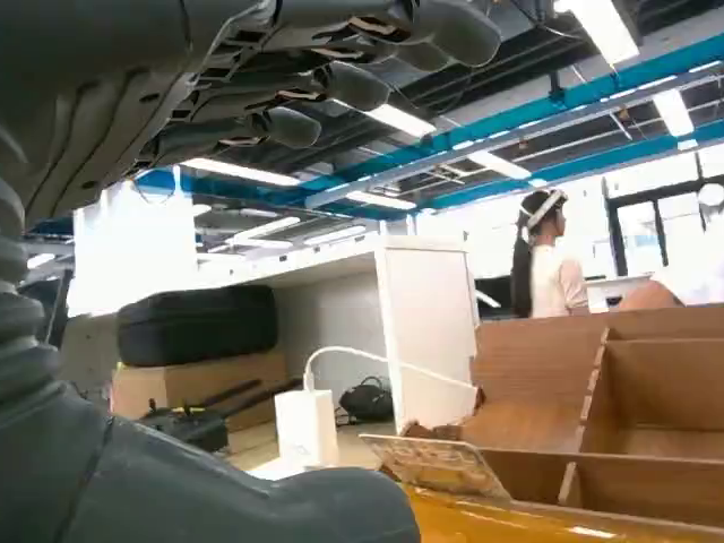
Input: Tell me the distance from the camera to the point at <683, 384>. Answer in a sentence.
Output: It's roughly 10.7 inches from the lens.
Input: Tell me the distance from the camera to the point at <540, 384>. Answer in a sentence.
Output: It's roughly 13.0 inches from the lens.
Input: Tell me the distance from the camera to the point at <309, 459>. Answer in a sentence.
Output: It's roughly 17.6 inches from the lens.
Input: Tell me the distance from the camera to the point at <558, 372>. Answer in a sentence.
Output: It's roughly 12.7 inches from the lens.
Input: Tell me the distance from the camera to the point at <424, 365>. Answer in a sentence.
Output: It's roughly 24.9 inches from the lens.
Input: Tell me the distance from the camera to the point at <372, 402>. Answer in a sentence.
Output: It's roughly 31.8 inches from the lens.
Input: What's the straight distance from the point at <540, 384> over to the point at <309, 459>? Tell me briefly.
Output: Around 8.9 inches, point to point.
